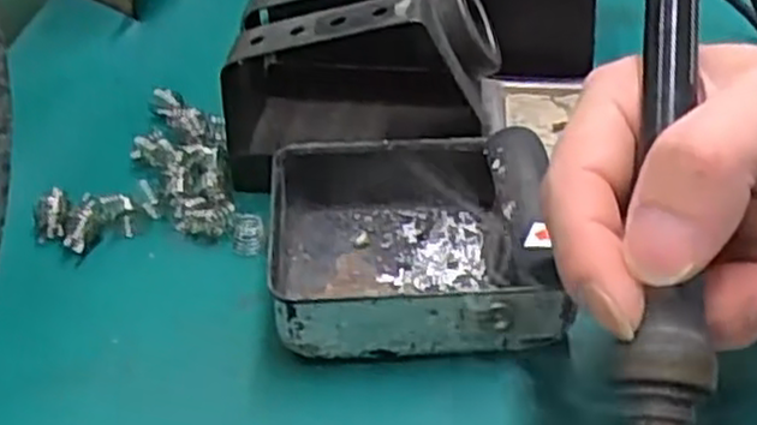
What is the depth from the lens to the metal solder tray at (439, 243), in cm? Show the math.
Edge pixels: (267, 251), (552, 251)
Real size parallel to the image plane ≈ 9.2 cm
Size in pixels = 552 - 267 = 285 px
Focal length ≈ 900 px
Distance from the camera = focal length · real size / size in pixels = 900 · 9.2 / 285 = 29.1 cm
